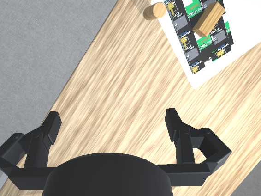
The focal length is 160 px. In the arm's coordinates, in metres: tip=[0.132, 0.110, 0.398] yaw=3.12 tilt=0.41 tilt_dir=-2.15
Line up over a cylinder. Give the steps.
Cylinder: at (155, 11)
Spot straight below the gripper: (92, 63)
Gap right in the image: about 0.148 m
Gap up in the image: about 0.118 m
Image right, in the arm's axes = (cos(yaw), sin(yaw)) = (cos(3.12), sin(3.12)) = (-1.000, 0.022)
Image up, in the arm's axes = (-sin(yaw), cos(yaw)) = (-0.022, -1.000)
Move = gap right * image right + gap up * image up = 0.148 * (-1.000, 0.022) + 0.118 * (-0.022, -1.000) = (-0.151, -0.115) m
Goal = tip + move = (0.132, 0.110) + (-0.151, -0.115) = (-0.019, -0.005) m
Distance to move = sqrt((-0.151)^2 + (-0.115)^2) = 0.190 m
Lined up to begin with (within 0.02 m)? 0.190 >= 0.02, so no
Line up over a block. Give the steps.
Block: at (209, 19)
Spot straight below the gripper: (92, 63)
Gap right in the image: about 0.316 m
Gap up in the image: about 0.102 m
Image right, in the arm's axes = (cos(yaw), sin(yaw)) = (cos(3.12), sin(3.12)) = (-1.000, 0.022)
Image up, in the arm's axes = (-sin(yaw), cos(yaw)) = (-0.022, -1.000)
Move = gap right * image right + gap up * image up = 0.316 * (-1.000, 0.022) + 0.102 * (-0.022, -1.000) = (-0.318, -0.095) m
Goal = tip + move = (0.132, 0.110) + (-0.318, -0.095) = (-0.186, 0.015) m
Distance to move = sqrt((-0.318)^2 + (-0.095)^2) = 0.332 m
Lined up to begin with (within 0.02 m)? 0.332 >= 0.02, so no
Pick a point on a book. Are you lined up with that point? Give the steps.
Book: at (188, 16)
Spot straight below the gripper: (92, 63)
Gap right in the image: about 0.273 m
Gap up in the image: about 0.112 m
Image right, in the arm's axes = (cos(yaw), sin(yaw)) = (cos(3.12), sin(3.12)) = (-1.000, 0.022)
Image up, in the arm's axes = (-sin(yaw), cos(yaw)) = (-0.022, -1.000)
Move = gap right * image right + gap up * image up = 0.273 * (-1.000, 0.022) + 0.112 * (-0.022, -1.000) = (-0.275, -0.106) m
Goal = tip + move = (0.132, 0.110) + (-0.275, -0.106) = (-0.143, 0.004) m
Distance to move = sqrt((-0.275)^2 + (-0.106)^2) = 0.295 m
Lined up (within 0.02 m)? 0.295 >= 0.02, so no
